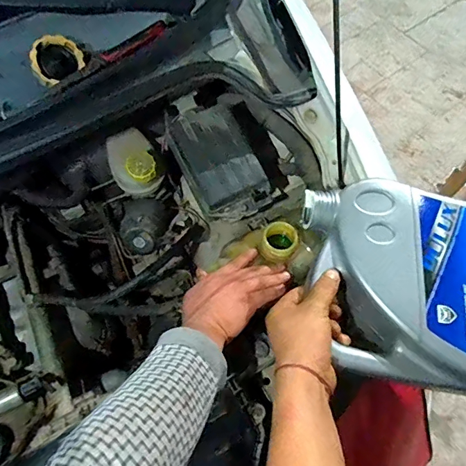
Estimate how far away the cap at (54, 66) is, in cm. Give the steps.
Edge pixels: (33, 72), (78, 46)
Physical span: about 6.5 cm
Span in pixels = sqrt((78 - 33)^2 + (72 - 46)^2) = 52 px
Focal length: about 420 px
Depth = focal length * physical span / span in pixels = 420 * 6.5 / 52 = 52.5 cm
